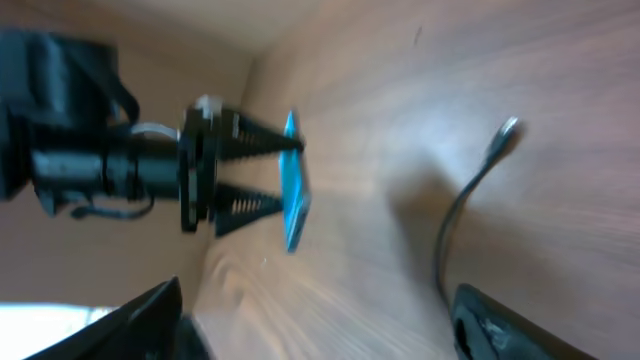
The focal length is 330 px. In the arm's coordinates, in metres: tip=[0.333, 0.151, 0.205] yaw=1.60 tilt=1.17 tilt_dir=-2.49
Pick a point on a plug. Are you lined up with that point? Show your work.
Plug: pixel (505, 131)
Going straight down, the gripper lands at: (583, 312)
Offset right in the picture ≈ -0.017 m
Offset up in the picture ≈ 0.145 m
Picture right, in the arm's axes = (cos(yaw), sin(yaw)) = (cos(1.60), sin(1.60)) = (-0.029, 1.000)
Picture up, in the arm's axes = (-sin(yaw), cos(yaw)) = (-1.000, -0.029)
Move = offset right × picture right + offset up × picture up = -0.017 × (-0.029, 1.000) + 0.145 × (-1.000, -0.029) = (-0.145, -0.021) m
New position = tip + move = (0.333, 0.151) + (-0.145, -0.021) = (0.188, 0.130) m
Distance to move = √((-0.145)² + (-0.021)²) = 0.147 m
Lined up (within 0.02 m)? 0.147 ≥ 0.02, so no
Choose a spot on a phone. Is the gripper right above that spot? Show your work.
Phone: pixel (292, 195)
Going straight down, the gripper lands at: (583, 312)
Offset right in the picture ≈ -0.132 m
Offset up in the picture ≈ 0.089 m
Picture right, in the arm's axes = (cos(yaw), sin(yaw)) = (cos(1.60), sin(1.60)) = (-0.029, 1.000)
Picture up, in the arm's axes = (-sin(yaw), cos(yaw)) = (-1.000, -0.029)
Move = offset right × picture right + offset up × picture up = -0.132 × (-0.029, 1.000) + 0.089 × (-1.000, -0.029) = (-0.085, -0.135) m
New position = tip + move = (0.333, 0.151) + (-0.085, -0.135) = (0.248, 0.016) m
Distance to move = √((-0.085)² + (-0.135)²) = 0.160 m
Lined up (within 0.02 m)? 0.160 ≥ 0.02, so no
